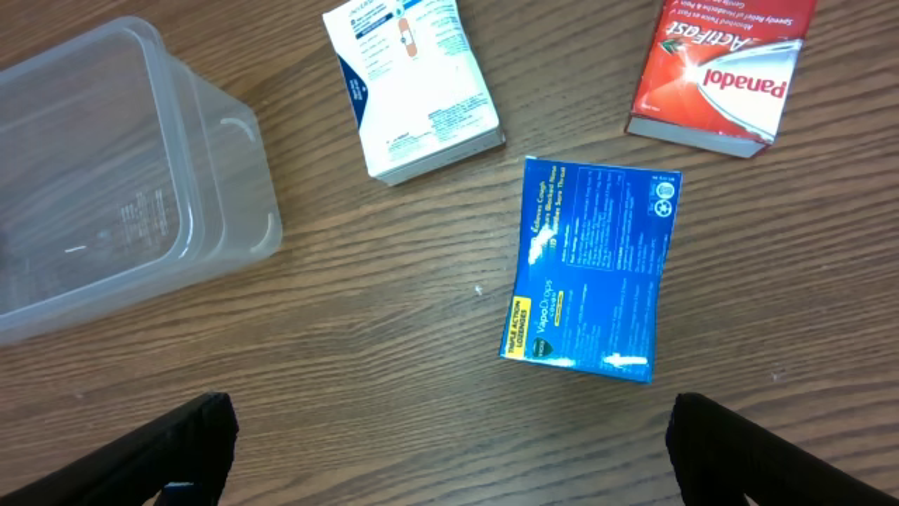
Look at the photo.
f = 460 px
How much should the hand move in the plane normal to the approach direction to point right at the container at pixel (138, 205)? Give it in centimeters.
It's 23.4cm left and 4.0cm down in the gripper's frame.
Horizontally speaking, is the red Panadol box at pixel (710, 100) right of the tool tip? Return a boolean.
true
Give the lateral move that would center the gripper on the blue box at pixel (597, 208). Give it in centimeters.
I'd say 7.9cm right.
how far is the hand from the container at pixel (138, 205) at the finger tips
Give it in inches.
13.6in.
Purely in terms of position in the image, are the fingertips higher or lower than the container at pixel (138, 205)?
In the image, the fingertips appear lower than the container at pixel (138, 205).
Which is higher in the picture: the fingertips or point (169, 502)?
The fingertips are higher in the picture.
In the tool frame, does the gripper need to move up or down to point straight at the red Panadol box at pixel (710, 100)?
It's up in the gripper's frame.
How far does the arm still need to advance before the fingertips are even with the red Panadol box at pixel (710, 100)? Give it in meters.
0.172m from the fingertips.
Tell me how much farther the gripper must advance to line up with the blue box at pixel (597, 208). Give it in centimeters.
Roughly 15.6cm.
